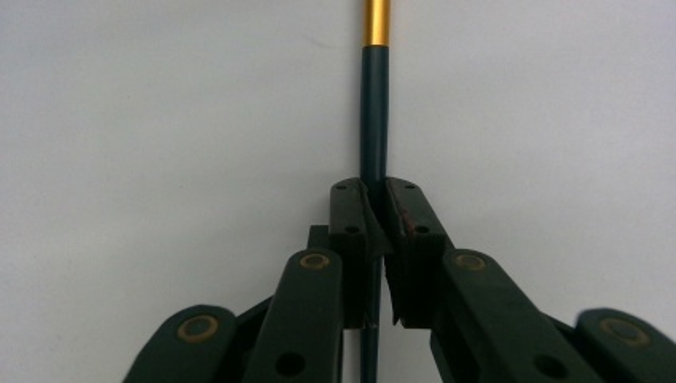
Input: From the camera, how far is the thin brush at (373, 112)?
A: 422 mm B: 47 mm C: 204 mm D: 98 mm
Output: D
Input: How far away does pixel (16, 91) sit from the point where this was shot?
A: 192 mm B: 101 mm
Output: B
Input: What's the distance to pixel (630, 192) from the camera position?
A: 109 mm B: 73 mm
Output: A
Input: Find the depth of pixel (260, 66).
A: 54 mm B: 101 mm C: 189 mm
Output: B
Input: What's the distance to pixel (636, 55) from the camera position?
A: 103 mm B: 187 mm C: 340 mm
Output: A
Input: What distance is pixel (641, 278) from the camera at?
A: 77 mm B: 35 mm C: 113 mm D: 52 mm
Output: C
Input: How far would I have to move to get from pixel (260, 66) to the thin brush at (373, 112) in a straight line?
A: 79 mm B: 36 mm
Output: B
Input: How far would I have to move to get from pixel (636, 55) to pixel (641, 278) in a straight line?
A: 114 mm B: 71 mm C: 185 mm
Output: B
